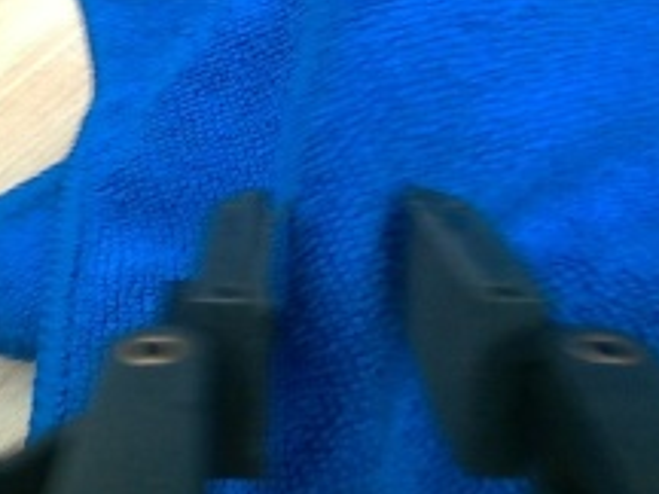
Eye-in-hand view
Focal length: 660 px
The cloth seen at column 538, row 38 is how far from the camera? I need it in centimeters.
The cloth seen at column 538, row 38 sits about 11.2 cm away.
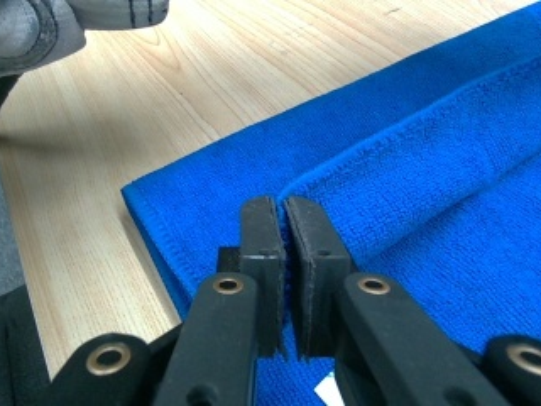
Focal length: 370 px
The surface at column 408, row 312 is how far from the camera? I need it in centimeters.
The surface at column 408, row 312 sits about 6.4 cm away.
